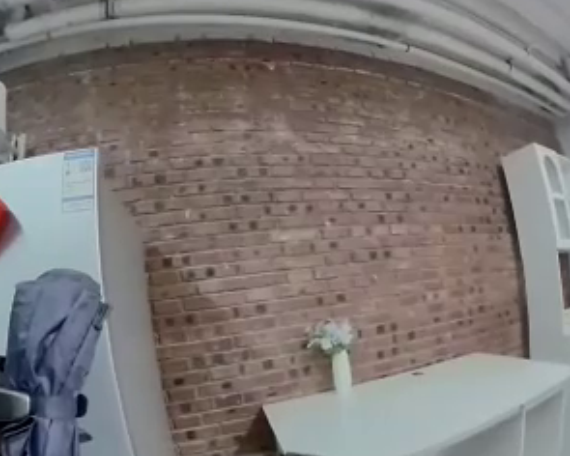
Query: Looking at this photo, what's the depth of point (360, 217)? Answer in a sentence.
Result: The camera is separated from point (360, 217) by 140.8 centimetres.
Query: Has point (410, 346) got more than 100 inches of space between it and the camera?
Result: No
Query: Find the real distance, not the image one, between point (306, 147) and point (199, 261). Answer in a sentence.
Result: The 3D distance between point (306, 147) and point (199, 261) comes to 73.6 centimetres.
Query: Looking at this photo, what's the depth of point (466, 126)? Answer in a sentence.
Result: The camera sees point (466, 126) at a depth of 183.9 centimetres.
